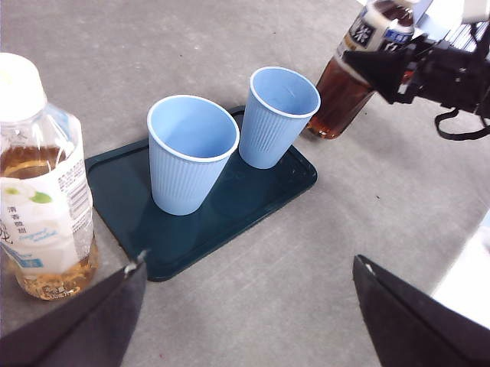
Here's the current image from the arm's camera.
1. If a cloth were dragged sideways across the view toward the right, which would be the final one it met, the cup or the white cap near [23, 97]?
The cup
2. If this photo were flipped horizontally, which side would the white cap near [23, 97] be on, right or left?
Right
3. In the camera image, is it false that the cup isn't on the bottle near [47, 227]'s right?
Yes
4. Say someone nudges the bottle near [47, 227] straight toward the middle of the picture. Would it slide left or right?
Right
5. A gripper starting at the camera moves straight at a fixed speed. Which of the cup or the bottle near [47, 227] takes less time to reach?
The bottle
